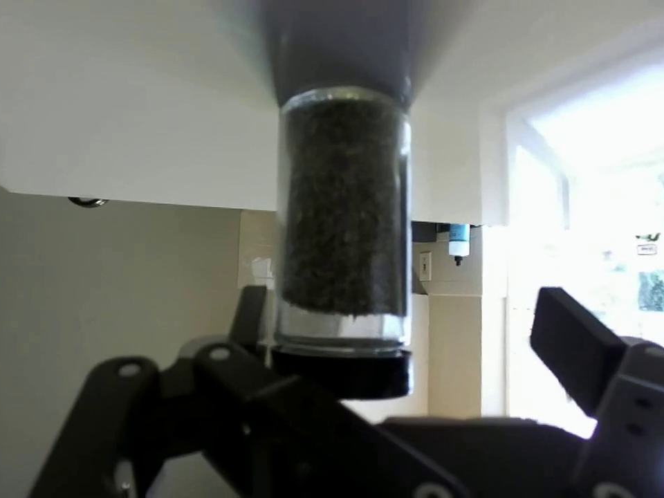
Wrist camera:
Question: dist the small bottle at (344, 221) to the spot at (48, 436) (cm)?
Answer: About 228.5cm.

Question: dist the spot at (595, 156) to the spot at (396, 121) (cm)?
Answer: About 9.8cm.

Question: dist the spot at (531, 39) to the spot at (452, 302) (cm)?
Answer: About 188.0cm.

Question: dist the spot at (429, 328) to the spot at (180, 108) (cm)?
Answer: About 196.2cm.

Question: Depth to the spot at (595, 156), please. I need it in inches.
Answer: About 8.0in.

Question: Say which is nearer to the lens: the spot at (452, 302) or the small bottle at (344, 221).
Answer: The small bottle at (344, 221).

